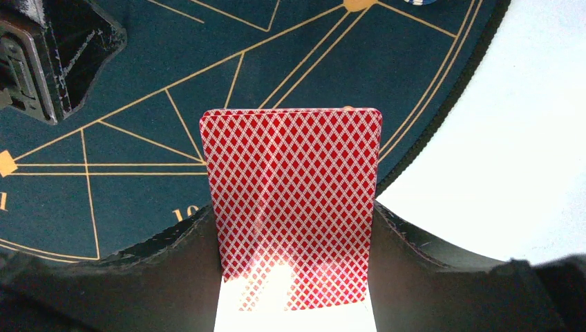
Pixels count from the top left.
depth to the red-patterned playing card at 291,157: 10.8 cm
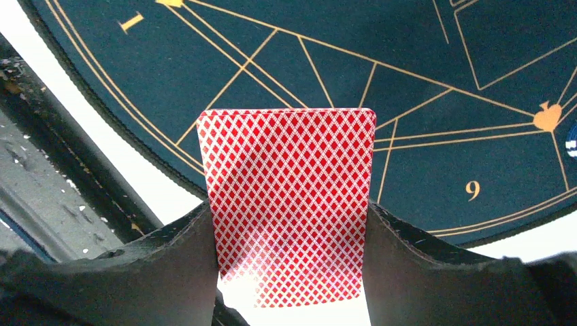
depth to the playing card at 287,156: 10.8 cm
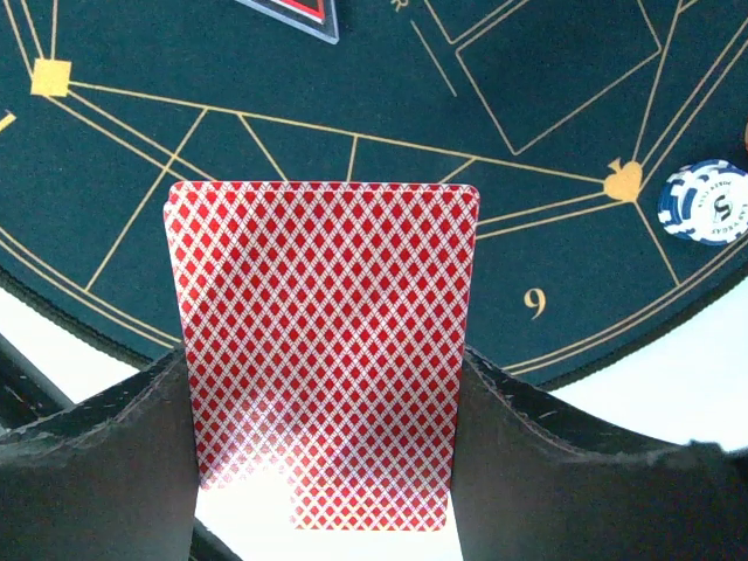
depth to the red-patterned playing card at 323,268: 10.6 cm
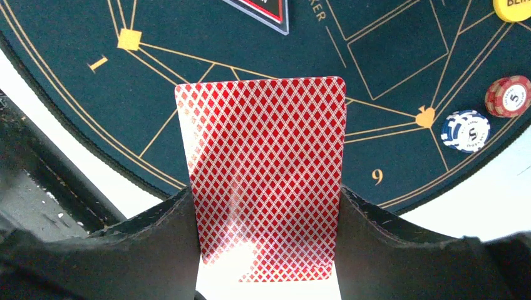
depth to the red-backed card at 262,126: 10.2 cm
